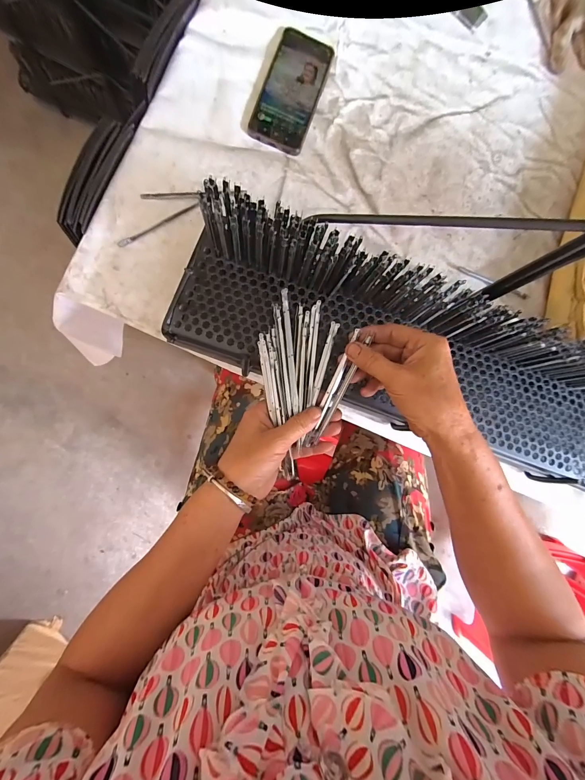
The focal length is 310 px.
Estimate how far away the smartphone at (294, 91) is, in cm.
42.9
